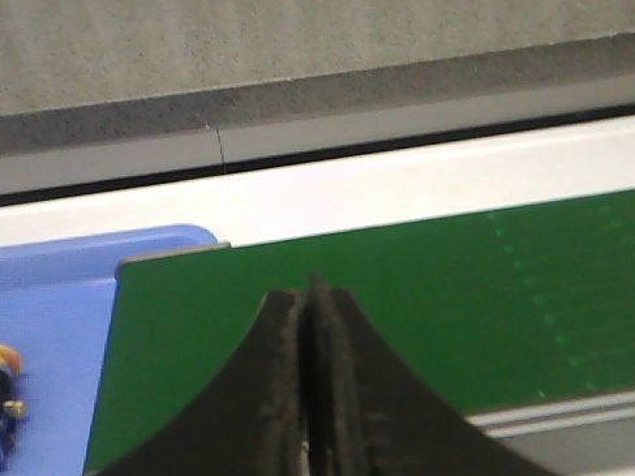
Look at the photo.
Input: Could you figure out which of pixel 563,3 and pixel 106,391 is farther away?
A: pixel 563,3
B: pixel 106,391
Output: A: pixel 563,3
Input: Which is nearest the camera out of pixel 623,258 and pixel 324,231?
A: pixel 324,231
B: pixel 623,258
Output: B: pixel 623,258
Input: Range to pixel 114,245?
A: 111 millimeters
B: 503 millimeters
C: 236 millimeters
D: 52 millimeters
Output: B: 503 millimeters
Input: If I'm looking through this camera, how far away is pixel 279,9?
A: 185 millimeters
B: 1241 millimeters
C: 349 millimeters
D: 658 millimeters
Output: D: 658 millimeters
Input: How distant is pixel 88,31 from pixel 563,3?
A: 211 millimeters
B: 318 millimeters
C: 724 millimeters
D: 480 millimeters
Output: D: 480 millimeters
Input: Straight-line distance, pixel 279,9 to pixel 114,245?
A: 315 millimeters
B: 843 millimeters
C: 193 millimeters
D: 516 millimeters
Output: A: 315 millimeters
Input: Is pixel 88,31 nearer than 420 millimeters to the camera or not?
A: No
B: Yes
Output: A: No
